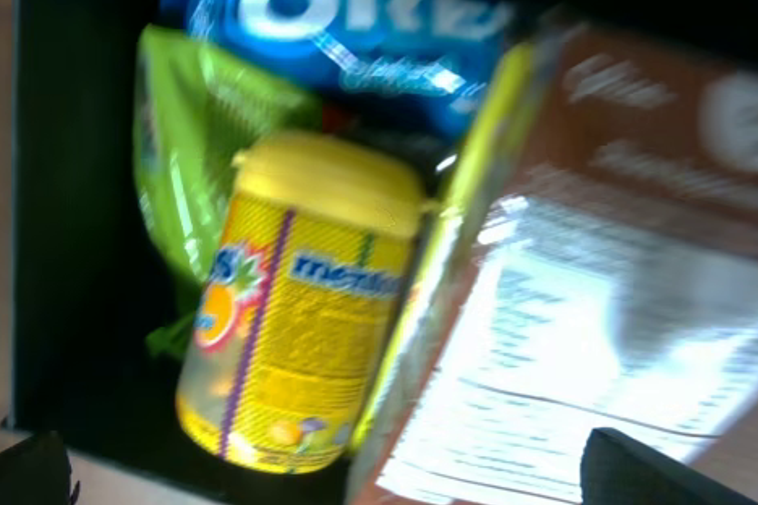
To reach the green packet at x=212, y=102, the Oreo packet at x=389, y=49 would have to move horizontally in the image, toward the left.
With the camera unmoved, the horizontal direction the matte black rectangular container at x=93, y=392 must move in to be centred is right.
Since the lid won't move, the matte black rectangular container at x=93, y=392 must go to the right in the image to meet it.
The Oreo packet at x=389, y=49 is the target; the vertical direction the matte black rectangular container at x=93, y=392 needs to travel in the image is up.
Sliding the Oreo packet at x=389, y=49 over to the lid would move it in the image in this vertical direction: down.
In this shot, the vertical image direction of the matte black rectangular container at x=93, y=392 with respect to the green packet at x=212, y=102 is down.
